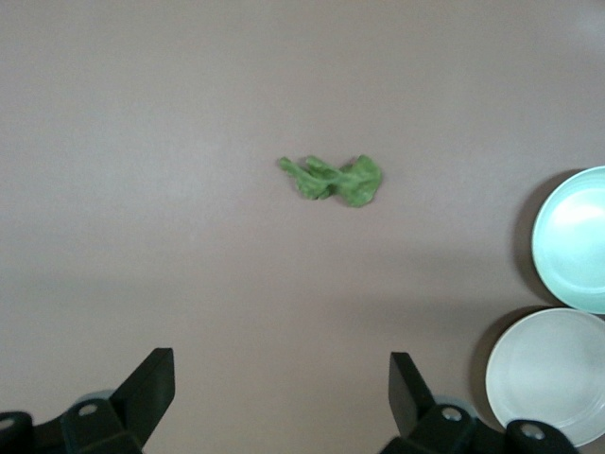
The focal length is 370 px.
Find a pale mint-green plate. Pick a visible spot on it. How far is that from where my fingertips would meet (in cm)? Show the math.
Where the fingertips would meet: at (282, 369), depth ≈ 16.4 cm
Pale mint-green plate: at (568, 241), depth ≈ 50.0 cm
Forward = object depth - fingertip depth = 50.0 - 16.4 = 33.6 cm
Right of the fingertips ≈ 37.3 cm
Down from the fingertips ≈ -4.8 cm
Straight-line distance = √(forward² + right² + down²) = √(33.6² + 37.3² + (-4.8)²) = 50.4 cm
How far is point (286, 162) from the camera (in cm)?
49.0
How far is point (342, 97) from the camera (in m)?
0.497
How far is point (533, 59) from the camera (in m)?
0.493
